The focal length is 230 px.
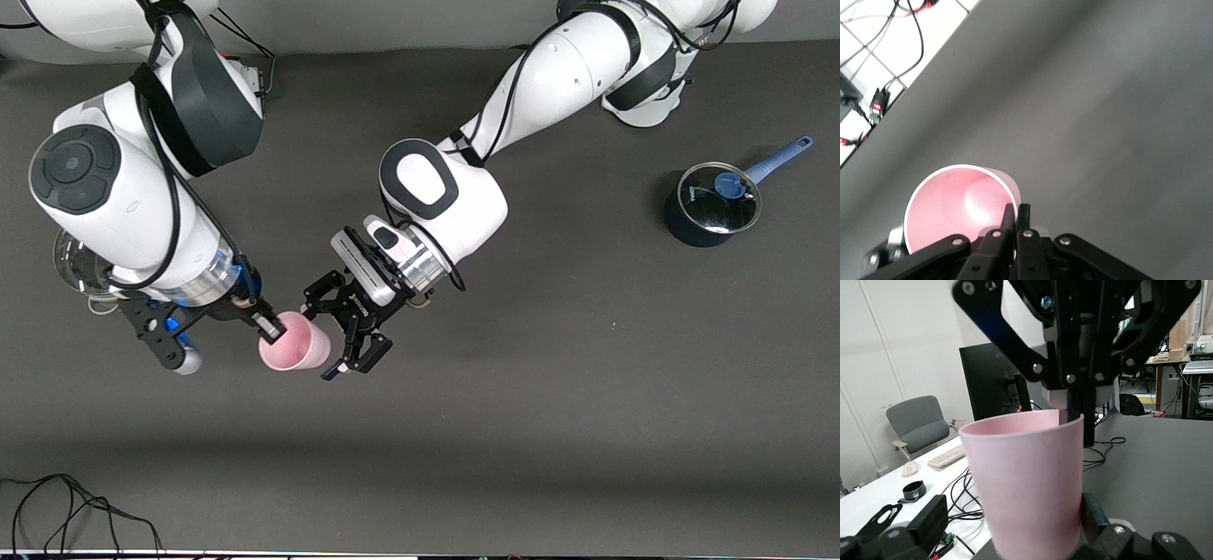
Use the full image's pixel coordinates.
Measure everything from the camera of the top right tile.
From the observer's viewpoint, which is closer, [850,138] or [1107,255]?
[1107,255]

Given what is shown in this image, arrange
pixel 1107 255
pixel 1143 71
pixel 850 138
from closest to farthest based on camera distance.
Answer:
pixel 1107 255 → pixel 1143 71 → pixel 850 138

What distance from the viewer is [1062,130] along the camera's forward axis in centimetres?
51.9

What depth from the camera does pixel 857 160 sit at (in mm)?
594

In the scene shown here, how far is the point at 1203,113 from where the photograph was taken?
0.48 metres

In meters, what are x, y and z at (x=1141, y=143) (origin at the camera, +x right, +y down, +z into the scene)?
(0.253, 0.005, 0.502)

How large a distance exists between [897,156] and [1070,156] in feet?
1.44

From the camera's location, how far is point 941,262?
0.10m

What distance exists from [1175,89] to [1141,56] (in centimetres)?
10.2

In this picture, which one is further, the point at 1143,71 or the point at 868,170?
the point at 868,170

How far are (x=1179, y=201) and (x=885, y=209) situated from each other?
0.74 metres

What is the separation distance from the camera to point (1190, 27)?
455mm

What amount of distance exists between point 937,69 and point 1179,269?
749 millimetres

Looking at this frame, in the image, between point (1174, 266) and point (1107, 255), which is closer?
point (1107, 255)

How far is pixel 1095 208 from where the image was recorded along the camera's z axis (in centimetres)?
53.7

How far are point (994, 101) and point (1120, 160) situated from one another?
0.32m

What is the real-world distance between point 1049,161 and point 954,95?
0.28 m

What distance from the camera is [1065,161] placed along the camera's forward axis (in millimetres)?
529

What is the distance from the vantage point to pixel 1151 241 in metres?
0.53

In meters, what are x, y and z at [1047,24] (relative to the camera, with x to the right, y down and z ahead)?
(0.043, -0.254, 0.489)

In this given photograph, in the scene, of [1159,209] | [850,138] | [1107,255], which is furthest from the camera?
[850,138]

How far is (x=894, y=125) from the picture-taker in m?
0.57

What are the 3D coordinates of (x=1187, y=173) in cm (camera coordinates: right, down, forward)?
(35.6, 7.2, 49.9)
